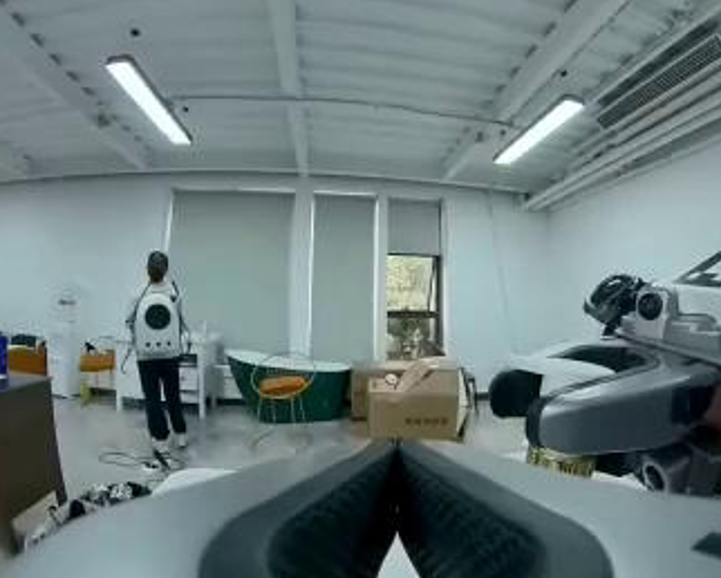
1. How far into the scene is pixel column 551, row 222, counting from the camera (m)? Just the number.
4.180
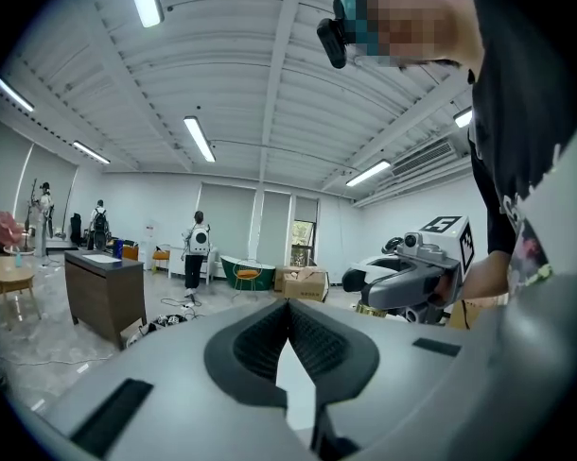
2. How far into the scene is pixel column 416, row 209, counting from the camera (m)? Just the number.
2.601
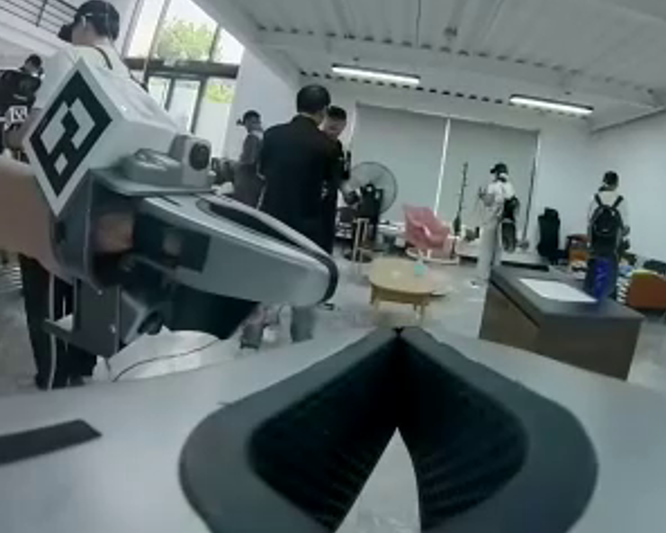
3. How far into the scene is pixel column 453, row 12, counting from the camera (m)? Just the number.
2.479
